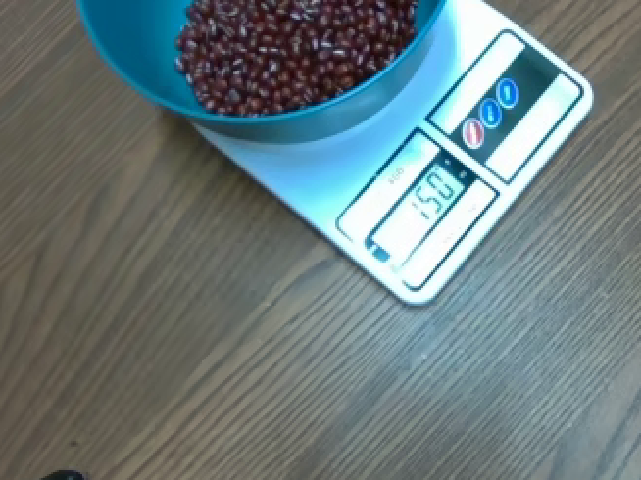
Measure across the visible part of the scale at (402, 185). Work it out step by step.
Physical size ≈ 15.1 cm
Opposite edges: (309, 222), (488, 7)
Apparent size = √((488 - 309)² + (222 - 7)²) = 280 px
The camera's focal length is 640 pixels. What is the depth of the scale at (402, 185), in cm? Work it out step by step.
Depth = focal length · physical size / apparent size = 640 · 15.1 / 280 = 34.5 cm
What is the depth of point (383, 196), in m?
0.326
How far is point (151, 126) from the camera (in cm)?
36.7
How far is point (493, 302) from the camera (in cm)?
33.2
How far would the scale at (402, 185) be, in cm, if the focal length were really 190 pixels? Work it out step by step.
Depth = focal length · physical size / apparent size = 190 · 15.1 / 280 = 10.2 cm
